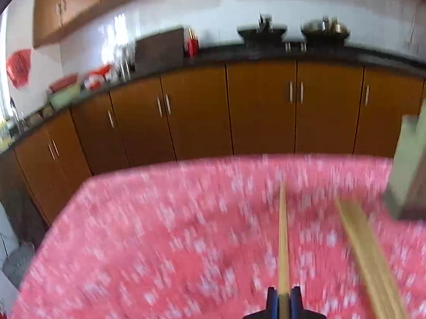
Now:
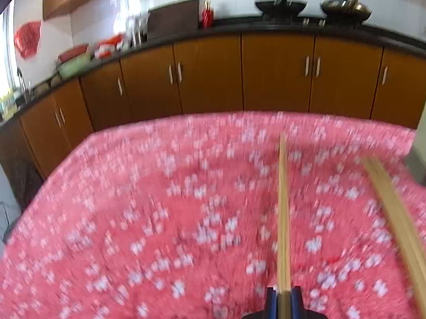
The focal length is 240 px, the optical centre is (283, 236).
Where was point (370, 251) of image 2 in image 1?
[346, 289]
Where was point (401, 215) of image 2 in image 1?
[375, 254]
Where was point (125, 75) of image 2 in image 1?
[115, 107]
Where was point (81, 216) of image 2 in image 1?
[93, 266]
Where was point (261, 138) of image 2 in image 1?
[249, 186]
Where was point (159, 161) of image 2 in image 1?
[159, 213]
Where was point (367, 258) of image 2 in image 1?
[344, 297]
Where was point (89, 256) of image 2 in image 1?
[107, 305]
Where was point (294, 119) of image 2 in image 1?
[278, 163]
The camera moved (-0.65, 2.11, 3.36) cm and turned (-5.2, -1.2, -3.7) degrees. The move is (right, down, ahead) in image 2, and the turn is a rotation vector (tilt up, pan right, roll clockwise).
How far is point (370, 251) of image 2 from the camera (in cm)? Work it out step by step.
Match in image 1: (346, 289)
Lens distortion: small
Corrected for the turn = (346, 289) rotated by (5.2, 1.2, 3.7) degrees = (347, 271)
Disparity in x = 347 - 370 = -23 px
Pixels from centre = 347 - 283 = 64 px
Depth = (focal length * move right - pixels from centre * move ahead) / disparity = (240 * (-0.65) - 64 * 3.36) / (-23) = (-156 - 215.04) / (-23) = -371.04 / (-23) = 16.1 cm
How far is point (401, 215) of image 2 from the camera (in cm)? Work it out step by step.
Match in image 1: (375, 254)
Lens distortion: too large to triangulate
Depth by eye: about 18.4 cm
